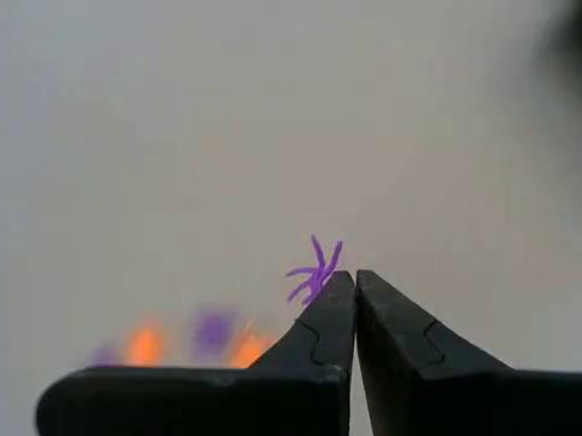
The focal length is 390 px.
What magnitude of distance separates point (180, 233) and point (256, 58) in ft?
0.37

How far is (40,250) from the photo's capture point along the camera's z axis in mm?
235

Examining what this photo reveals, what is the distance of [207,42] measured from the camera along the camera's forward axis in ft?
0.79

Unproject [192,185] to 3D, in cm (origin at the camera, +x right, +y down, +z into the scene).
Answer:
(-5.8, -1.9, 23.1)

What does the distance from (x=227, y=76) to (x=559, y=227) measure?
8.17 inches

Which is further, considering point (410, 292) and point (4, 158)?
point (4, 158)

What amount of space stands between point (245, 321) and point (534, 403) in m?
0.20

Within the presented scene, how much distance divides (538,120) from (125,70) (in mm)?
246

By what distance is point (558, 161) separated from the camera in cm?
21.3

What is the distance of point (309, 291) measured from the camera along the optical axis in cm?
21.8

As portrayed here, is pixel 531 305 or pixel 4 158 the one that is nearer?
pixel 531 305

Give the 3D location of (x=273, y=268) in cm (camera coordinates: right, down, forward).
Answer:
(-1.0, 2.8, 22.1)

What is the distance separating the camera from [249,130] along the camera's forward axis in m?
0.23

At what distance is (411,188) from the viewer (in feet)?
0.72

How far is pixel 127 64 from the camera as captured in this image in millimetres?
244

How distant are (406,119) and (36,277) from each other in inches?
9.26

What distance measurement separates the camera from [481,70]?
0.732 feet

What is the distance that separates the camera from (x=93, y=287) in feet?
0.75

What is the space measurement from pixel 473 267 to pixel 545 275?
38 mm

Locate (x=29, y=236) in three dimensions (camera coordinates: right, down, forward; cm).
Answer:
(-15.6, 1.1, 23.7)
